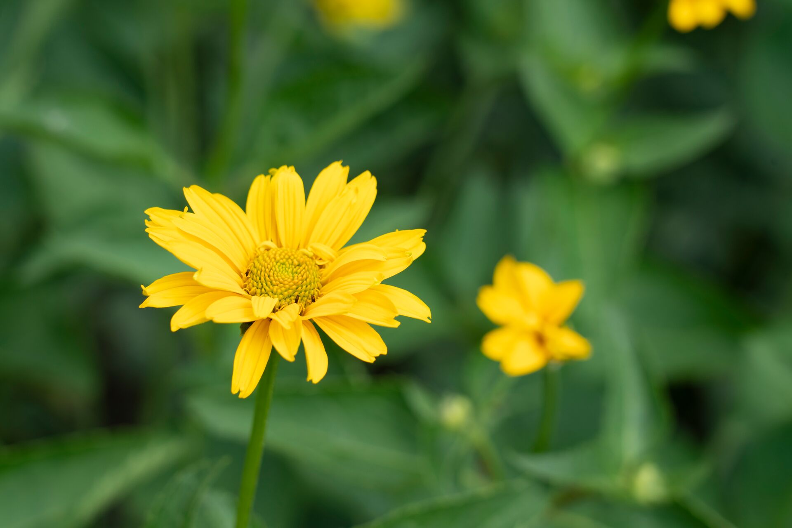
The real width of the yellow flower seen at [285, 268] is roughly 6.4 cm.
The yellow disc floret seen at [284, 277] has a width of 1.7 cm.
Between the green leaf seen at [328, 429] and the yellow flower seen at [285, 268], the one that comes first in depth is the yellow flower.
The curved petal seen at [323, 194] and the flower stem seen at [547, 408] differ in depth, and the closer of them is the curved petal.
